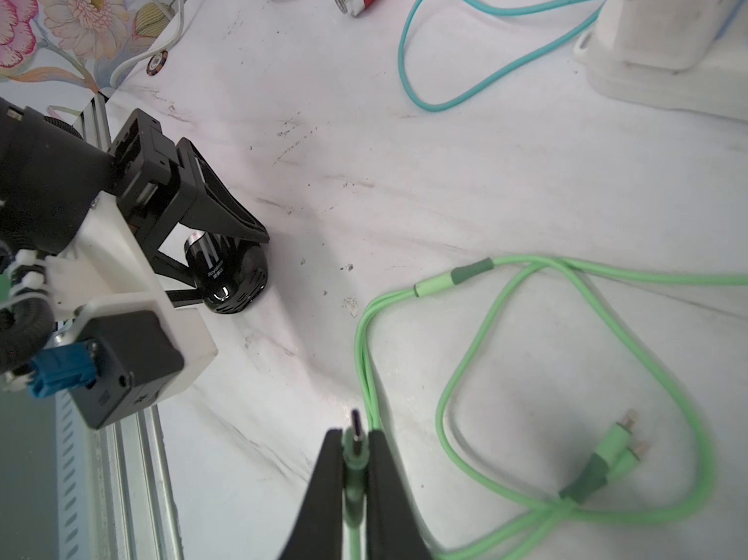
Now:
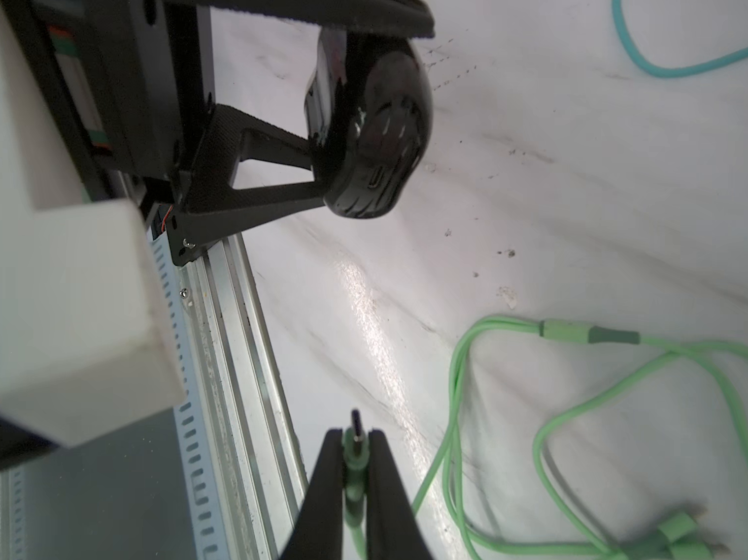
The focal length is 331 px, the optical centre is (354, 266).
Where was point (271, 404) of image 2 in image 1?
[154, 474]
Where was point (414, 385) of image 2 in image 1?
[280, 414]
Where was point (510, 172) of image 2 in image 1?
[344, 200]
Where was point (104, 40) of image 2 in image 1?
moved
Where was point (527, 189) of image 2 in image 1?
[357, 211]
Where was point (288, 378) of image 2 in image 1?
[170, 439]
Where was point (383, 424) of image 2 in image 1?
[254, 465]
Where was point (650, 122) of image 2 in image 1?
[433, 143]
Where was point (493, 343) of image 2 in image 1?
[342, 353]
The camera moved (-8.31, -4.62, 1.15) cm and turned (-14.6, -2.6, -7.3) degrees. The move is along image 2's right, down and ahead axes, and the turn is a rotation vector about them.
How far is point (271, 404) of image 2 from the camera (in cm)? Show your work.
Match in image 1: (154, 474)
Lens distortion: small, but non-square pixels can throw off triangulation
Depth by eye ≈ 27.0 cm
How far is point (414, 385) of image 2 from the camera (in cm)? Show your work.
Match in image 1: (280, 414)
Lens distortion: small, but non-square pixels can throw off triangulation
Depth by eye ≈ 21.5 cm
